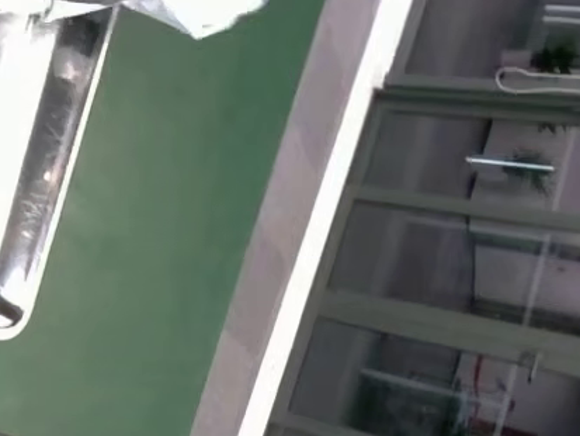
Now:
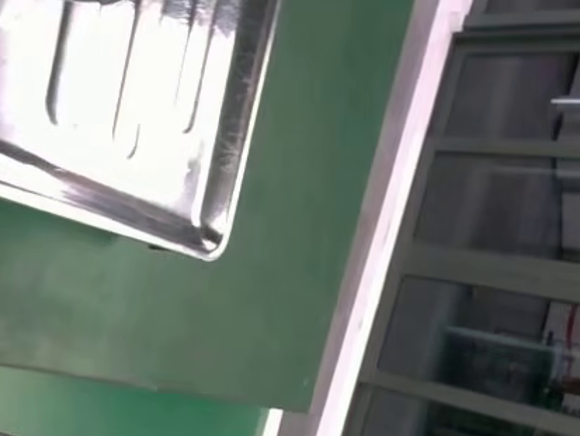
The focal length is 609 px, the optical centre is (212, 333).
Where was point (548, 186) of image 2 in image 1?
[462, 238]
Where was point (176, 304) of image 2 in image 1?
[5, 368]
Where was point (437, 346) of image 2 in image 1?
[351, 388]
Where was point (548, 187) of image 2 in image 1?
[462, 240]
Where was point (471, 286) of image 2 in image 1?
[383, 332]
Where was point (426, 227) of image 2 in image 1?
[343, 271]
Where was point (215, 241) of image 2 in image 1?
[11, 315]
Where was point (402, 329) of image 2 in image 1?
[317, 371]
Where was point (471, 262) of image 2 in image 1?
[384, 308]
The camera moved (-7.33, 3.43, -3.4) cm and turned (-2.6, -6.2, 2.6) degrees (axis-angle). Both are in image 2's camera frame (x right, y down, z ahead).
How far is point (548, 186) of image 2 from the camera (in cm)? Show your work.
In image 1: (462, 238)
Lens distortion: small
Without the rotation = (462, 238) rotated by (2.6, 6.2, -2.6) degrees = (540, 190)
Disparity in x = 540 − 548 = -8 px, too small to triangulate
Depth ≈ 242.1 cm
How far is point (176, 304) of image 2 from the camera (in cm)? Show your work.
In image 1: (5, 368)
Lens distortion: small
Without the rotation = (5, 368) rotated by (2.6, 6.2, -2.6) degrees = (78, 347)
Disparity in x = 78 − 176 = -98 px
Pixels from centre = 78 − 212 = -134 px
Depth = (focal length × move right − pixels from centre × move ahead) ÷ disparity = (609 × (-7.33) − (-134) × (-3.4)) ÷ (-98) = (-4463.97 − 455.6) ÷ (-98) = -4919.57 ÷ (-98) = 50.2 cm
